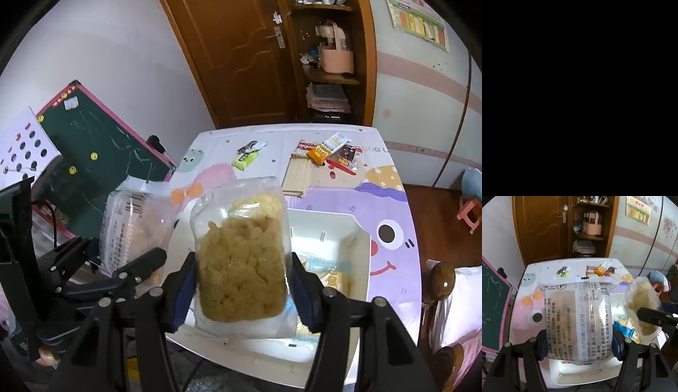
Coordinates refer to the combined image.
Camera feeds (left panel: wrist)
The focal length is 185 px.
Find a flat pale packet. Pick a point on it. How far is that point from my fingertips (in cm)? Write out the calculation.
Where the fingertips would meet: pixel (242, 258), depth ≈ 12.9 cm
Flat pale packet: pixel (297, 175), depth ≈ 39.9 cm
Ahead = object depth − fingertip depth = 39.9 − 12.9 = 27.0 cm
Right of the fingertips ≈ 12.5 cm
Down from the fingertips ≈ -10.9 cm
Total distance = √(ahead² + right² + down²) = √(27.0² + 12.5² + (-10.9)²) = 31.7 cm
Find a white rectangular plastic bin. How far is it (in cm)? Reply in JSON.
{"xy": [319, 220], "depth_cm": 26.9}
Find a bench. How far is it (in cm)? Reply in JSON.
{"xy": [388, 211], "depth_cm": 29.5}
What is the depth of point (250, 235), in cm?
10.3
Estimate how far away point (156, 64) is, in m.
0.886
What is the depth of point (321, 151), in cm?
40.1
